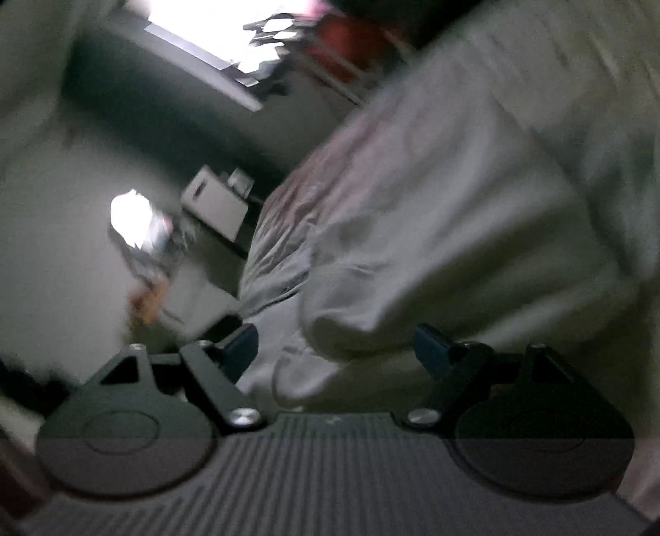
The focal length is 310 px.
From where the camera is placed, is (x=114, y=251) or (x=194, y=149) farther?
(x=194, y=149)

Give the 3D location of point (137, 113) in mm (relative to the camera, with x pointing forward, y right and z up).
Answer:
(1695, -1441, 1058)

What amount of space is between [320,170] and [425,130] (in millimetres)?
286

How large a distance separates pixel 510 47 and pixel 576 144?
26.4cm

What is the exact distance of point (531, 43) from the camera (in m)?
0.280

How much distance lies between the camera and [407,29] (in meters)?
1.001

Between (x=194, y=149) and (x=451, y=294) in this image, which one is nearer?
(x=451, y=294)

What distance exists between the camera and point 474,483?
0.121ft

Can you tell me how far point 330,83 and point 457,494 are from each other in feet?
4.072

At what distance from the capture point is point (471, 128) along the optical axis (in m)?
0.251

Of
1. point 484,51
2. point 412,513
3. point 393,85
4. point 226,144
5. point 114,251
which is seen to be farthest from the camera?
point 226,144

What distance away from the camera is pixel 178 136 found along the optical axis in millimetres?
1839

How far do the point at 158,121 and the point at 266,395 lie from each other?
2.184 meters

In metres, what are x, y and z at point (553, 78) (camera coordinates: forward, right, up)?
(0.230, 0.238, 0.199)

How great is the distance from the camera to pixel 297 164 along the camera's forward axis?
78.52 inches

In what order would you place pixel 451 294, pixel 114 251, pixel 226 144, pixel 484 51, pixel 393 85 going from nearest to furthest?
pixel 451 294, pixel 484 51, pixel 393 85, pixel 114 251, pixel 226 144

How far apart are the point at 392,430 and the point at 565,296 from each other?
5.07 inches

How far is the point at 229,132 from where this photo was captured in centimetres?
183.3

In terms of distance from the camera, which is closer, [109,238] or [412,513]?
[412,513]

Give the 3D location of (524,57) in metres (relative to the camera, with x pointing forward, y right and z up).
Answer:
(0.282, 0.248, 0.266)

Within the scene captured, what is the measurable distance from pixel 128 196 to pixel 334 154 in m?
1.750

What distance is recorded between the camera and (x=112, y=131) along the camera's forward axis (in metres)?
1.769

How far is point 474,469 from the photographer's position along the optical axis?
0.040 m
